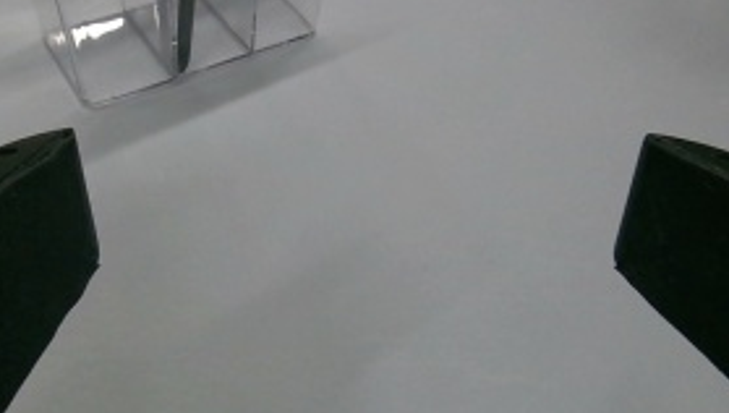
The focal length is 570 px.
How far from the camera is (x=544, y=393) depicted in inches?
8.19

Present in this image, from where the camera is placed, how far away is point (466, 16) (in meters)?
0.343

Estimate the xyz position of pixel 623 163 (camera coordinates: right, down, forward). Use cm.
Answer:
(12.7, -2.1, 29.0)

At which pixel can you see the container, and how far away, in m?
(113, 27), 0.221 m

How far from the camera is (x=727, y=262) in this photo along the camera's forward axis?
77 millimetres

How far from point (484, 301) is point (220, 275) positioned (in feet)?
0.336

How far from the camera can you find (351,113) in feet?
0.899

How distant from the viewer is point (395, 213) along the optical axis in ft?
0.797

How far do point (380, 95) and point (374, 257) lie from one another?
0.315ft

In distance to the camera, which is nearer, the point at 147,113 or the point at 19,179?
the point at 19,179

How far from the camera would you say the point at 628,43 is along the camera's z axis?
357mm

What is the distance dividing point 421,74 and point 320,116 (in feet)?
0.219

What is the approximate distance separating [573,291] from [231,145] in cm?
15.7

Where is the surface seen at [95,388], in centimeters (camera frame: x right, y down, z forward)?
(-8.6, 5.8, 17.5)

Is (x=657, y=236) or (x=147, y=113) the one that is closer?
(x=657, y=236)

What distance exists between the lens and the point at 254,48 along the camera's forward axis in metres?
0.280

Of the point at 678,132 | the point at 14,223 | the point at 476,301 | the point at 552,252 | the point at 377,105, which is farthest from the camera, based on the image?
the point at 678,132

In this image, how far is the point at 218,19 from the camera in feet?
0.819
